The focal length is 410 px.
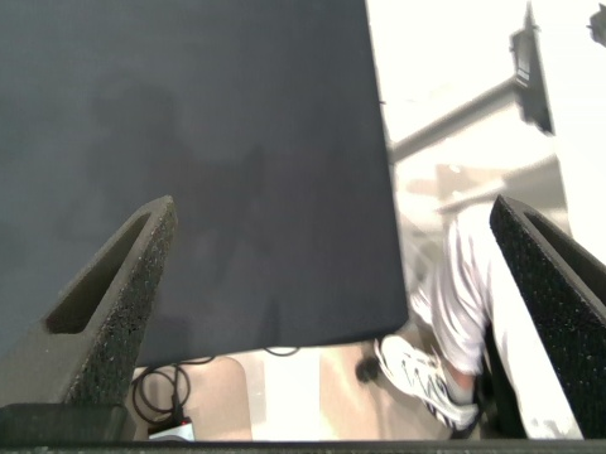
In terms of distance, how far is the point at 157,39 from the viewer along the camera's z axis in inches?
14.20

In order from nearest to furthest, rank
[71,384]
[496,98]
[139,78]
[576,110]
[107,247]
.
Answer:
[71,384] → [107,247] → [139,78] → [576,110] → [496,98]

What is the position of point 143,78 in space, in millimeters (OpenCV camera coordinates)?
(-138, -128, 351)

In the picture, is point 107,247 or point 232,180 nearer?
point 107,247

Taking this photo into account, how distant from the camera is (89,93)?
0.332 metres

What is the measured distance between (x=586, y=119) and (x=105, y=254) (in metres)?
0.727

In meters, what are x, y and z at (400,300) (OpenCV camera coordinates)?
(0.098, 0.074, 0.413)

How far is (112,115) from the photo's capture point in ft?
1.105

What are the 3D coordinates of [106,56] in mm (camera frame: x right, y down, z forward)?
(-166, -145, 342)

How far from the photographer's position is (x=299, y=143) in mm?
397

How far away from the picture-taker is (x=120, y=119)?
339 mm

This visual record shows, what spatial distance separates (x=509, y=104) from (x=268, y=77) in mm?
551

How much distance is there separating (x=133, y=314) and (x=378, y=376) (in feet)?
4.167

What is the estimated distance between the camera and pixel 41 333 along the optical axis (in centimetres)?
7.5

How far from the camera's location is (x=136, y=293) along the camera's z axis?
0.311 feet

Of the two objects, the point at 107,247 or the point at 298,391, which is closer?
the point at 107,247

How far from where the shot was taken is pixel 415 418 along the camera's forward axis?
1274 mm

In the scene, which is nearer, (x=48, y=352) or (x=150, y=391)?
(x=48, y=352)

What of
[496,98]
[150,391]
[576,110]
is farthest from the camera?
[150,391]

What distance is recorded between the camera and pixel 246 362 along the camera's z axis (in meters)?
1.113

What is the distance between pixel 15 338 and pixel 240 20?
0.333 metres

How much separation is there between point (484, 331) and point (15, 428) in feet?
3.257
